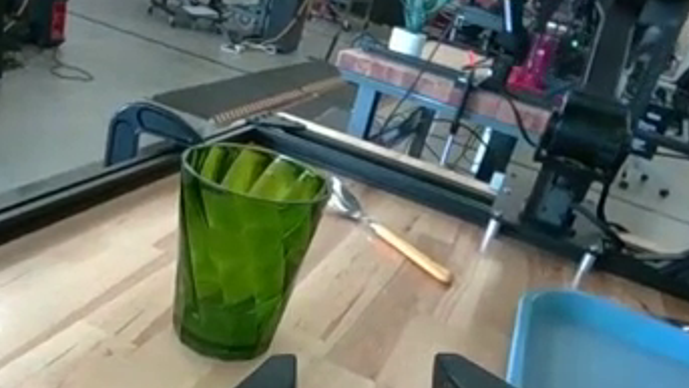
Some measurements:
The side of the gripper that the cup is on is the left.
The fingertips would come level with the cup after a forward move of two hundred fifty-six millimetres.
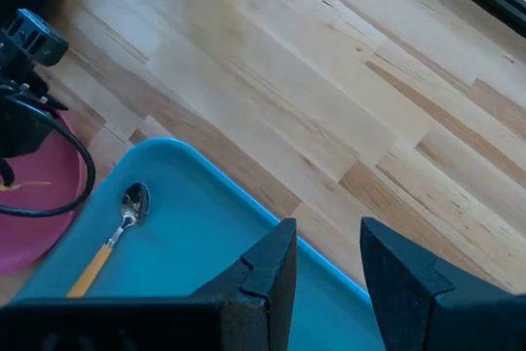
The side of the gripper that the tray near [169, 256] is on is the left.
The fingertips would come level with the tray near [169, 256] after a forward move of two hundred forty-six millimetres.
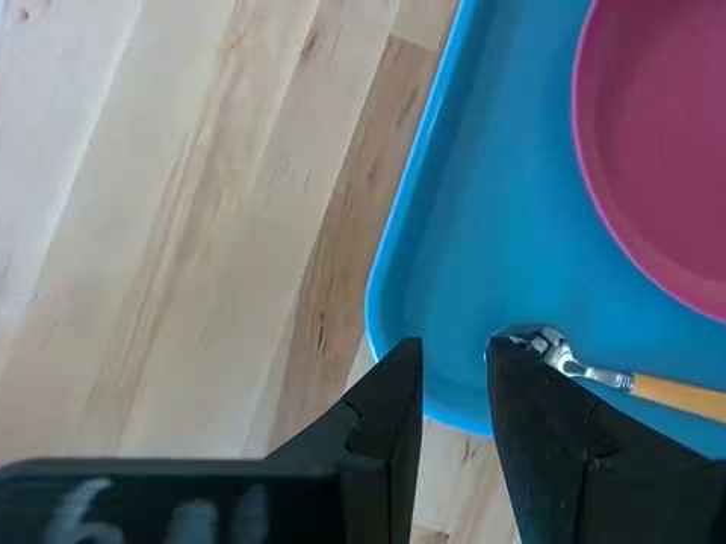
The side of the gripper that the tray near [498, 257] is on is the right.
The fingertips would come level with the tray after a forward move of one hundred eighty-four millimetres.
